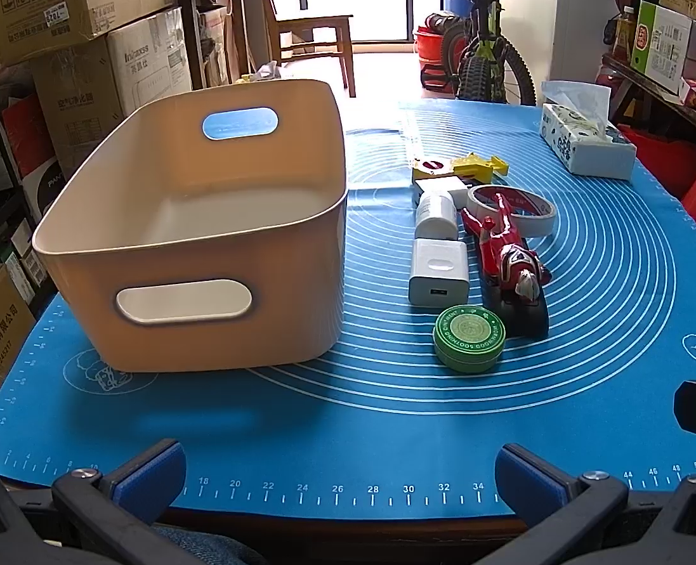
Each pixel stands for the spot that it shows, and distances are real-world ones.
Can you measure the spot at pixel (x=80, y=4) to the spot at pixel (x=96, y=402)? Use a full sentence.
The real-world distance between the spot at pixel (x=80, y=4) and the spot at pixel (x=96, y=402) is approximately 84.6 cm.

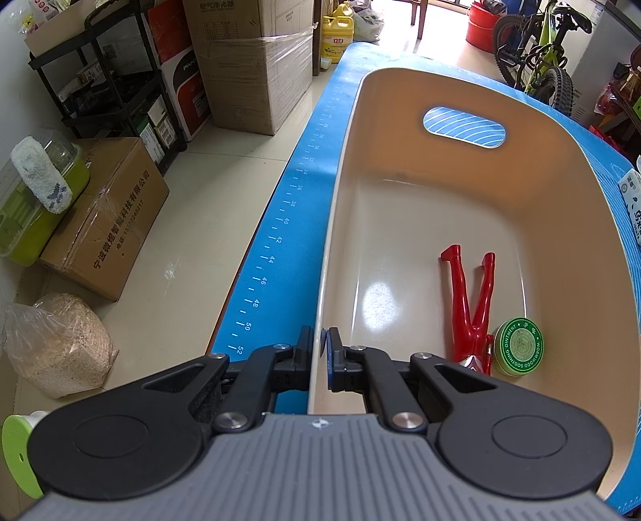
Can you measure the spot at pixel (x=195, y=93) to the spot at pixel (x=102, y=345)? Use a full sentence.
The real-world distance between the spot at pixel (x=195, y=93) and the spot at pixel (x=102, y=345) is approximately 82.1 cm.

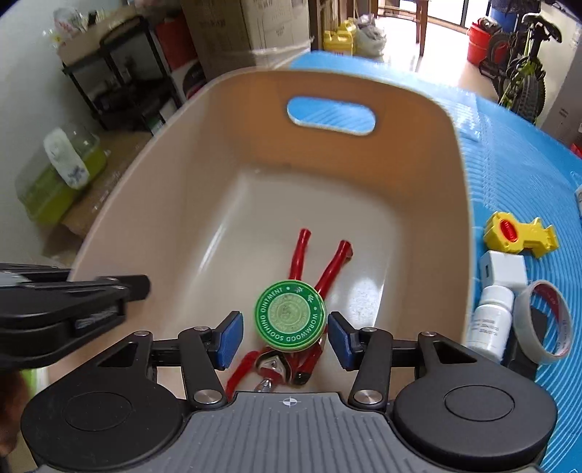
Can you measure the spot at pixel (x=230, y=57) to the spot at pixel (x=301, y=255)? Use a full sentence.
The real-world distance between the spot at pixel (x=230, y=57) and the spot at pixel (x=301, y=255) is approximately 80.5 cm.

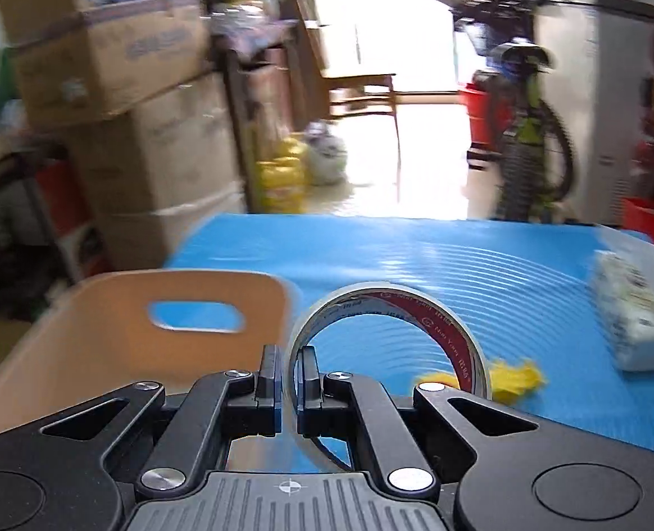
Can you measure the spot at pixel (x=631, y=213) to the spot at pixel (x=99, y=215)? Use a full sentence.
The real-world distance between the spot at pixel (x=631, y=213) and the spot at pixel (x=99, y=215) is approximately 141.0 cm.

